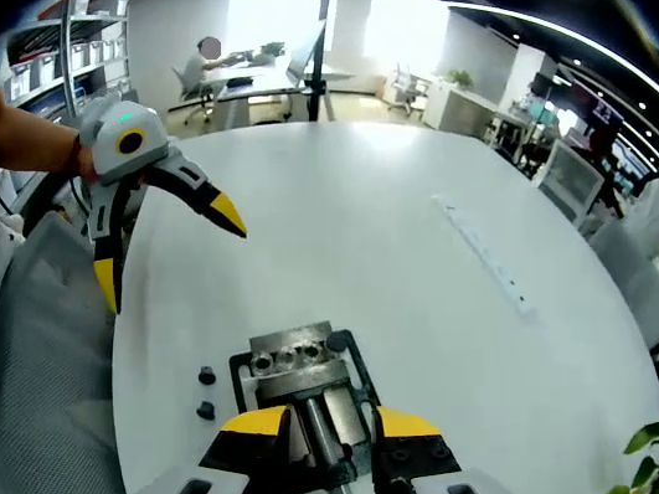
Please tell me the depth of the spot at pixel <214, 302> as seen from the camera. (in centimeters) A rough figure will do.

30 cm

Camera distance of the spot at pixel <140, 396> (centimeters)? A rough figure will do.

20 cm

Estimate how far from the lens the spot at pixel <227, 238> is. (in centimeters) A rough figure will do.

37 cm

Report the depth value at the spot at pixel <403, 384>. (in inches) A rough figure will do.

10 in

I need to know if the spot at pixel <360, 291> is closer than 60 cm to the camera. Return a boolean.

true

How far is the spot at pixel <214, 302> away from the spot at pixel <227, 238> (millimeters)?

112 mm

